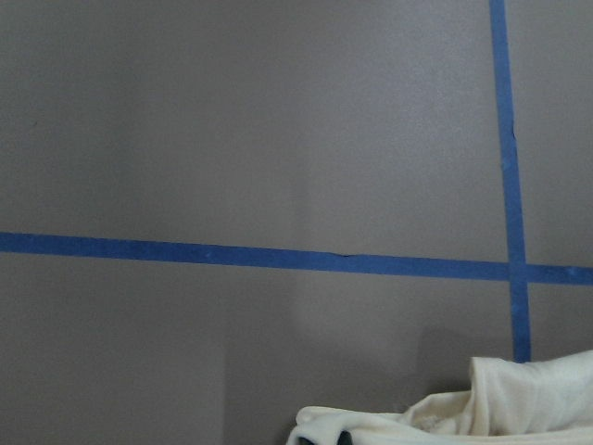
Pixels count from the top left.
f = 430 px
Next, the distance between pixel 170,186 and pixel 334,235. Report lengths in cm.
Answer:
9.3 cm
What's the range from the camera to pixel 39,117 in cm?
Answer:
23.9 cm
what is distance of pixel 170,186 to the camera
Report lengths in cm.
Answer:
23.5 cm
For this image, is the camera closer to pixel 416,77 or not, when compared with pixel 500,408? Write 1 for yes and 0 for no.
Answer:
0
What depth would a depth sensor at the camera report for pixel 317,22 in cm?
Answer:
26.0 cm
Estimate the distance between the camera and pixel 79,33. Report lengths in cm.
Answer:
25.0 cm
